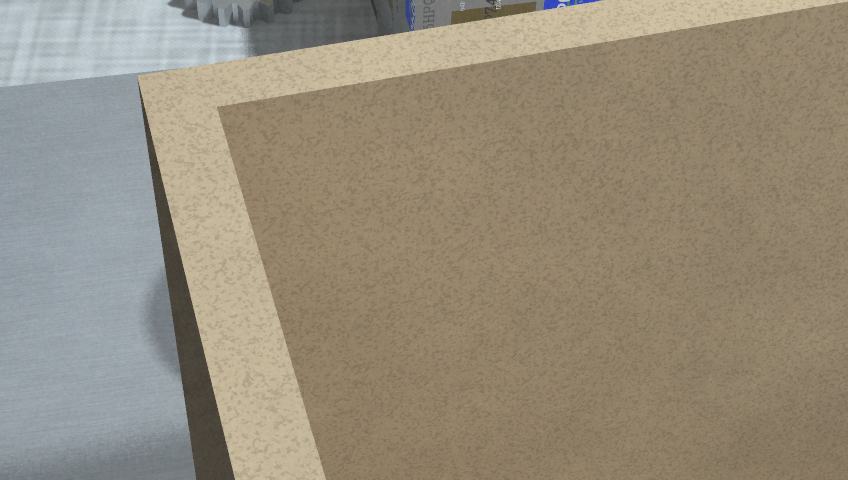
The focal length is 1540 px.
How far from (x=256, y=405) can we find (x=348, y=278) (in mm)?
85

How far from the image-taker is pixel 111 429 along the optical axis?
42.3 cm

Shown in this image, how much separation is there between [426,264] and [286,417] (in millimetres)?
92

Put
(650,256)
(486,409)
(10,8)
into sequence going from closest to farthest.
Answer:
(650,256)
(486,409)
(10,8)

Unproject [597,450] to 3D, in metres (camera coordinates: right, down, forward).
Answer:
(0.041, 0.049, 0.362)

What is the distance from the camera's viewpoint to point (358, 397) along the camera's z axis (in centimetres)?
32.4

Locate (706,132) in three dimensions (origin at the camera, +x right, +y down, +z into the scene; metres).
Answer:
(0.054, -0.021, 0.297)

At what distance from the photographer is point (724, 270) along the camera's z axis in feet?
1.077

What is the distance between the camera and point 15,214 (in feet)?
1.581

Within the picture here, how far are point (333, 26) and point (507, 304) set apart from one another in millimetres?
259

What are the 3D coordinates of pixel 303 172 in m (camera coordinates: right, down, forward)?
(-0.021, -0.012, 0.275)

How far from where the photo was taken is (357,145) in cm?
27.4

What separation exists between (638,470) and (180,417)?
131 mm

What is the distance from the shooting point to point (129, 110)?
51.8 cm

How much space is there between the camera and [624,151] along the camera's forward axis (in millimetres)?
294

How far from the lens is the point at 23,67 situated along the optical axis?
534mm

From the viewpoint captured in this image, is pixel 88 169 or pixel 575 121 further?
pixel 88 169

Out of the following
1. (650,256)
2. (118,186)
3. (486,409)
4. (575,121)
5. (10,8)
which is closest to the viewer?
(575,121)

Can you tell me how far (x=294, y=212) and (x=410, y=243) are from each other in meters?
0.026

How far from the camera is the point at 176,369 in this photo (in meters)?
0.439

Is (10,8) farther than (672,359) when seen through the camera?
Yes
